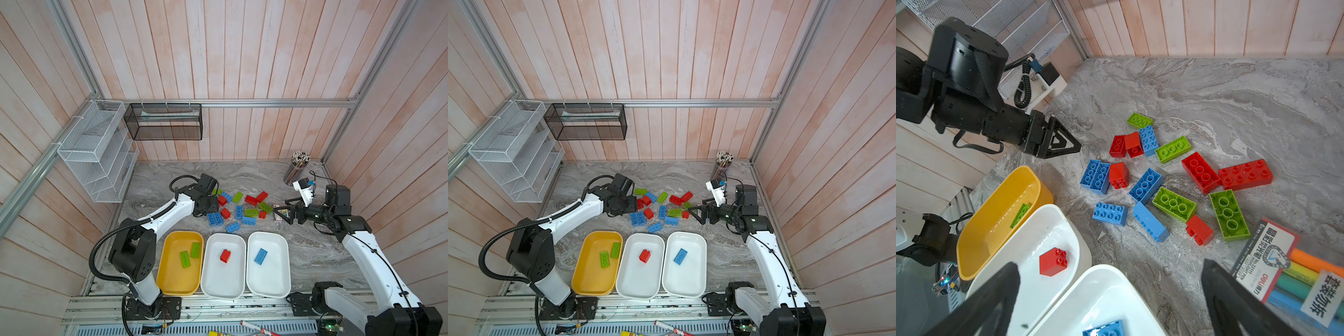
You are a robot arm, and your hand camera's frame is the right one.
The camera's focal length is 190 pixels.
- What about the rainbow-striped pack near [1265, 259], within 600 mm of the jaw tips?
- Yep.
